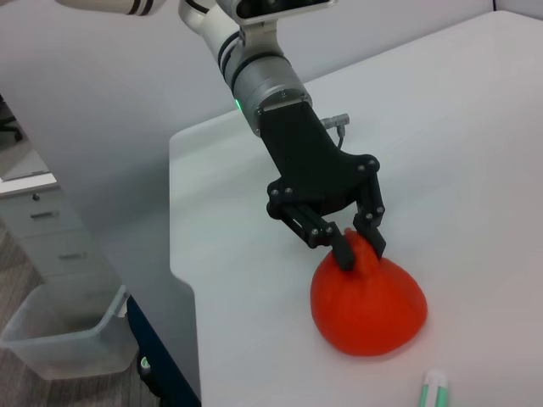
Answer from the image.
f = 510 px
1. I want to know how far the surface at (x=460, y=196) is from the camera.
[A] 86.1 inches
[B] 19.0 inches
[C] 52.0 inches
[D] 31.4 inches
B
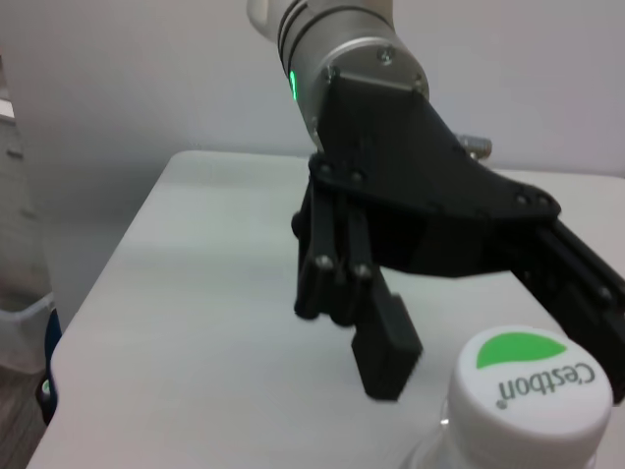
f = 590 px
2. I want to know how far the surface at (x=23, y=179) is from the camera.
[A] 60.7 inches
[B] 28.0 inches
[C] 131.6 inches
A
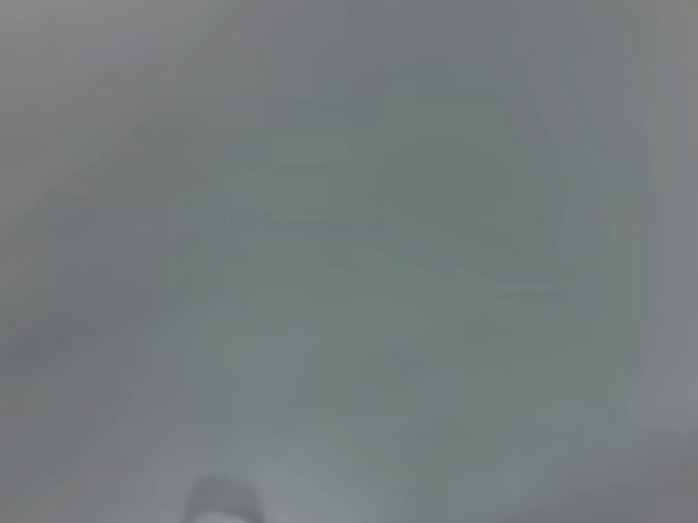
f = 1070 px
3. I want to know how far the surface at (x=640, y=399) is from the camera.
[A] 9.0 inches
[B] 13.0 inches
A
